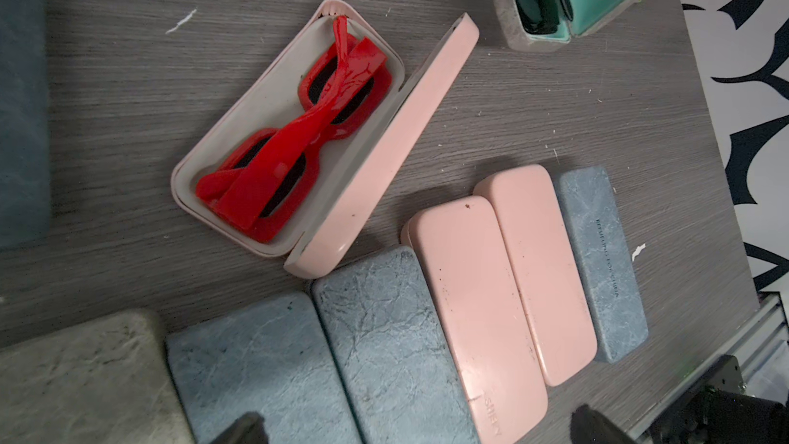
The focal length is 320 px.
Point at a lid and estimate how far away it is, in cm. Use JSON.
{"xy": [385, 144], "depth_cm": 14.8}
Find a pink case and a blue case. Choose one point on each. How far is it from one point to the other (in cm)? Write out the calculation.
Pink case: at (517, 191), depth ≈ 25.2 cm
Blue case: at (375, 308), depth ≈ 18.6 cm
Offset in the image plane ≈ 12.6 cm
Depth offset = 25.2 − 18.6 = 6.6 cm
Distance = √(offset in the image plane² + depth offset²) = √(12.6² + 6.6²) = 14.2 cm
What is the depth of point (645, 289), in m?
0.37
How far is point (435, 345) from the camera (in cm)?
19.9
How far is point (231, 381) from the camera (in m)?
0.15
